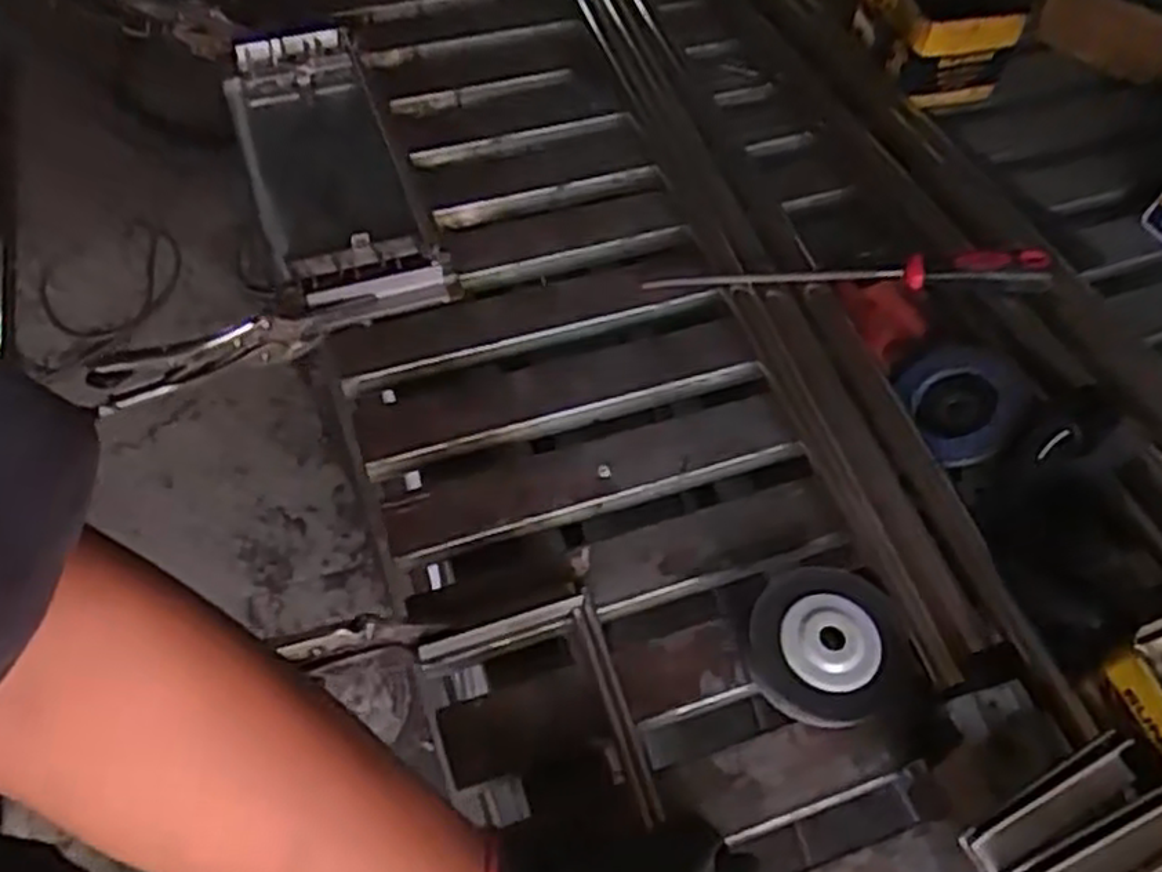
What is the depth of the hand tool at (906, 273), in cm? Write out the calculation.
Opposite edges: (644, 283), (1052, 265)
Real span across the line of sight: about 30.4 cm
Span in pixels = sqrt((1052 - 644)^2 + (283 - 265)^2) = 408 px
Focal length: about 950 px
Depth = focal length * real span / span in pixels = 950 * 30.4 / 408 = 70.8 cm
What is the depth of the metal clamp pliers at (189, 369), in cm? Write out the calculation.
Opposite edges: (95, 389), (317, 323)
Real span across the line of sight: about 16.4 cm
Span in pixels = sqrt((317 - 95)^2 + (389 - 323)^2) = 232 px
Depth = focal length * real span / span in pixels = 950 * 16.4 / 232 = 67.2 cm
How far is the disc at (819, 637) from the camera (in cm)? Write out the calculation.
Opposite edges: (747, 661), (913, 662)
Real span across the line of sight: about 10.1 cm
Span in pixels = sqrt((913 - 747)^2 + (662 - 661)^2) = 166 px
Depth = focal length * real span / span in pixels = 950 * 10.1 / 166 = 57.8 cm
